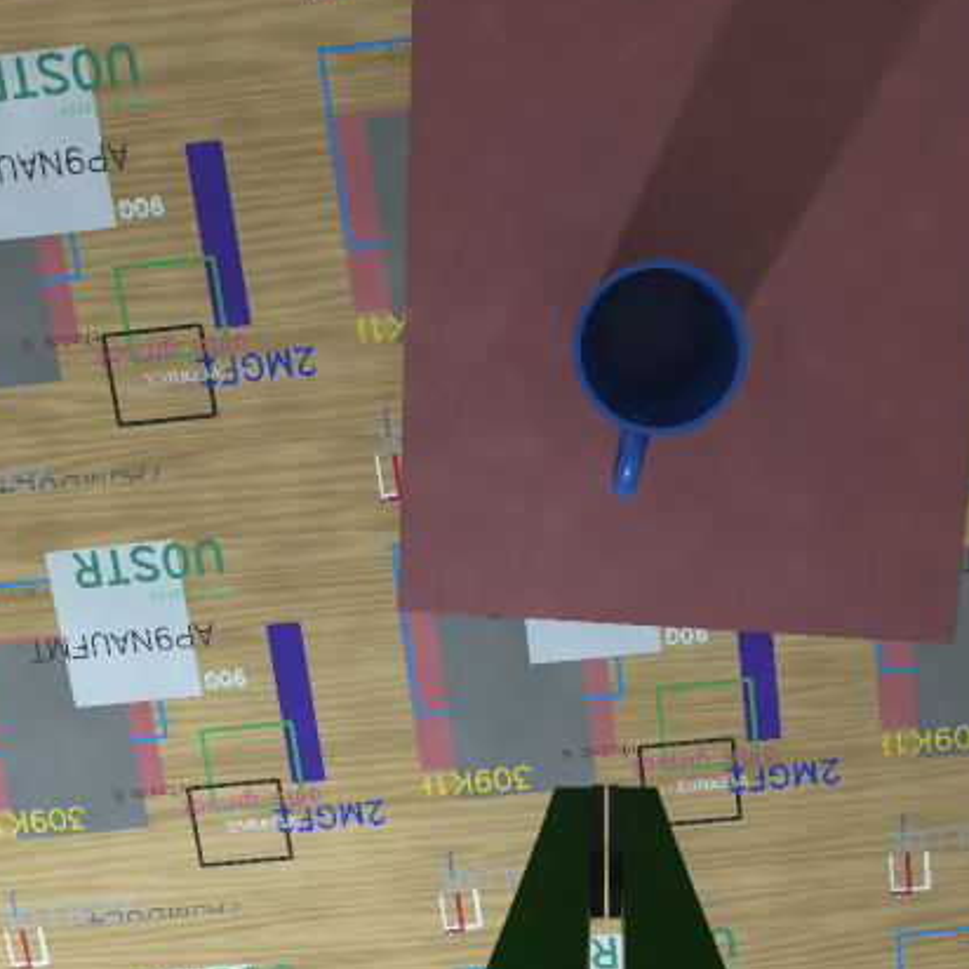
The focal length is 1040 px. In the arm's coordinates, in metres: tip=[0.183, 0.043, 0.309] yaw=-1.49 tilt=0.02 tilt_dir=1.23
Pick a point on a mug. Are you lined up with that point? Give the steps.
Mug: at (657, 356)
Going straight down, the gripper lands at: (617, 436)
Error right in the image ≈ 0.019 m
Error up in the image ≈ 0.040 m
Image right, in the arm's axes = (cos(yaw), sin(yaw)) = (cos(-1.49), sin(-1.49)) = (0.081, -0.997)
Image up, in the arm's axes = (-sin(yaw), cos(yaw)) = (0.997, 0.081)
Move = error right × image right + error up × image up = 0.019 × (0.081, -0.997) + 0.040 × (0.997, 0.081) = (0.041, -0.016) m
Target = tip + move = (0.183, 0.043) + (0.041, -0.016) = (0.224, 0.027) m
Distance to move = √(0.041² + (-0.016)²) = 0.044 m
Lined up (within 0.02 m)? 0.044 ≥ 0.02, so no
